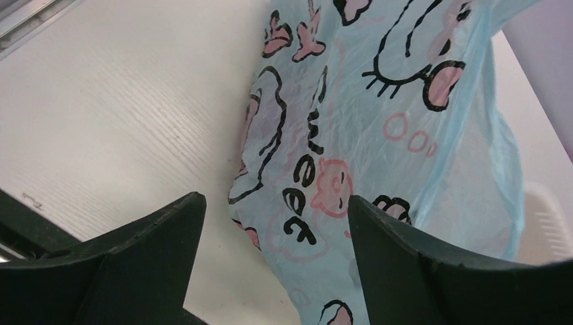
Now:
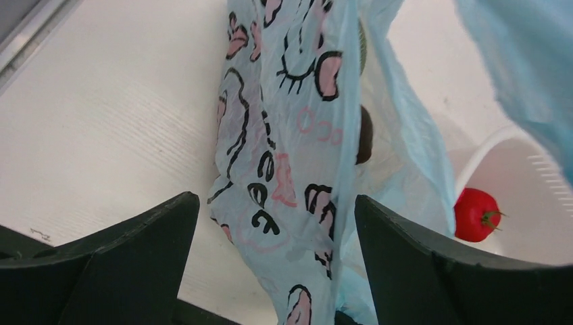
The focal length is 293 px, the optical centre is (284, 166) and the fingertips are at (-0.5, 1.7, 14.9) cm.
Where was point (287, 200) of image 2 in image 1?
[328, 209]
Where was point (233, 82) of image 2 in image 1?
[269, 81]
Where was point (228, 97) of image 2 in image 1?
[262, 96]
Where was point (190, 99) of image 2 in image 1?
[219, 91]
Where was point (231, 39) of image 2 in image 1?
[269, 38]
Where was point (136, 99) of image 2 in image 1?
[158, 81]
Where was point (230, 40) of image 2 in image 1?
[267, 39]
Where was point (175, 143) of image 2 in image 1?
[193, 132]
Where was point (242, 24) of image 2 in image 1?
[287, 24]
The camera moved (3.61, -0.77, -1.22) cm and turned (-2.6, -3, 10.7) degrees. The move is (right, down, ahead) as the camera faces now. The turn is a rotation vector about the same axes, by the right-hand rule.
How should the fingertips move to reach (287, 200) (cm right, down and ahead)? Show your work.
Match in image 1: (328, 209)
Lens distortion: small
Corrected for the turn = (328, 209) rotated by (2.6, 3, -10.7) degrees = (350, 186)
Shift in x = 350 − 287 = 63 px
Pixels from centre = 350 − 284 = 66 px
Depth = (focal length × move right − pixels from centre × move ahead) / shift = (293 × 3.61 − 66 × (-1.22)) / 63 = (1057.73 − (-80.52)) / 63 = 1138.25 / 63 = 18.1 cm
Right of the camera = (x − centre x) × depth / focal length = (287 − 284) × 18.1 / 293 = 0.2 cm
Down from the camera = (y − centre y) × depth / focal length = (200 − 166) × 18.1 / 293 = 2.1 cm
From the fingertips = (right, down, depth) − fingertips = (0.2, 2.1, 18.1) − (-0.5, 1.7, 14.9) = (0.7, 0.4, 3.2) cm
If I closed now, would that point be between the fingertips? no
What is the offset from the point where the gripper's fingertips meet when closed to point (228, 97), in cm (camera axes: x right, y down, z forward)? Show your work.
Match in image 1: (262, 96)
Lens distortion: small
Corrected for the turn = (262, 96) rotated by (2.6, 3, -10.7) degrees = (263, 86)
Shift in x = 263 − 228 = 35 px
Pixels from centre = 263 − 284 = -21 px
Depth = (focal length × move right − pixels from centre × move ahead) / shift = (293 × 3.61 − (-21) × (-1.22)) / 35 = (1057.73 − 25.62) / 35 = 1032.11 / 35 = 29.5 cm
Right of the camera = (x − centre x) × depth / focal length = (228 − 284) × 29.5 / 293 = -5.6 cm
Down from the camera = (y − centre y) × depth / focal length = (97 − 166) × 29.5 / 293 = -6.9 cm
From the fingertips = (right, down, depth) − fingertips = (-5.6, -6.9, 29.5) − (-0.5, 1.7, 14.9) = (-5.1, -8.6, 14.6) cm
If I closed now, would that point be between the fingertips? no
